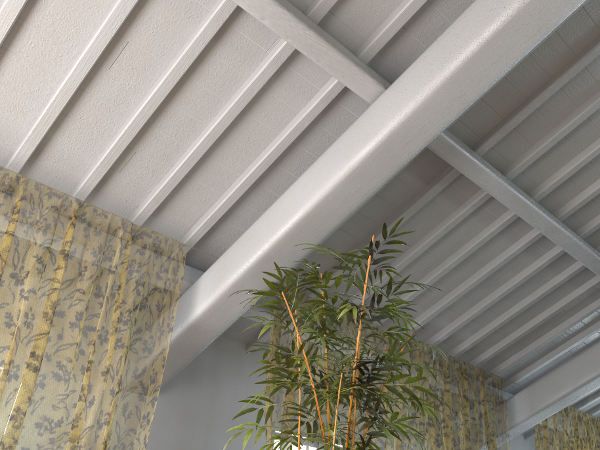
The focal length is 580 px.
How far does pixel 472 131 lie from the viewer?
13.7 ft

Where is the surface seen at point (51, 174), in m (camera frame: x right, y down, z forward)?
(-1.58, -0.32, 3.70)

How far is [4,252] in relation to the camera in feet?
53.7

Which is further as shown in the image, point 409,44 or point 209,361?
point 209,361

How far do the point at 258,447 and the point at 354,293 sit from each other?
63.4 inches

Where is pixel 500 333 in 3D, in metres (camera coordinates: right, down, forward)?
(2.15, 1.17, 6.26)

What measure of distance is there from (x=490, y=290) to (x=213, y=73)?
11.7 ft

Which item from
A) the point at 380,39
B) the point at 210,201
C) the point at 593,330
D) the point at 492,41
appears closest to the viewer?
the point at 492,41

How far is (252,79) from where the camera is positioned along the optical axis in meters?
3.46

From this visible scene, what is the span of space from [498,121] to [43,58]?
3.00 m

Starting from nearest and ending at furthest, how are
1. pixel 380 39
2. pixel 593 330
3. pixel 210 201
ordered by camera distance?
pixel 380 39, pixel 210 201, pixel 593 330

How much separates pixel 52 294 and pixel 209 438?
41.4 ft

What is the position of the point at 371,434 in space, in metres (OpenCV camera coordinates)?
(0.36, 1.06, 2.96)

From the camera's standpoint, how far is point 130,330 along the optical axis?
9.24 meters

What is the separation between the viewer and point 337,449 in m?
2.66

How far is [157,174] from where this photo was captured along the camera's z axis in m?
3.87

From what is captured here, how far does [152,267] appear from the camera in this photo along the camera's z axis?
9770 millimetres

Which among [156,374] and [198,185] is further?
[156,374]

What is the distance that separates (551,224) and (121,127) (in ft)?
11.1

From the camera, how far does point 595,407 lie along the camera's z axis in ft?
27.0

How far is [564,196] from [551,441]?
380 inches

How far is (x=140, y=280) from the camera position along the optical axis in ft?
32.5

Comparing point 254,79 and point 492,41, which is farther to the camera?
point 254,79
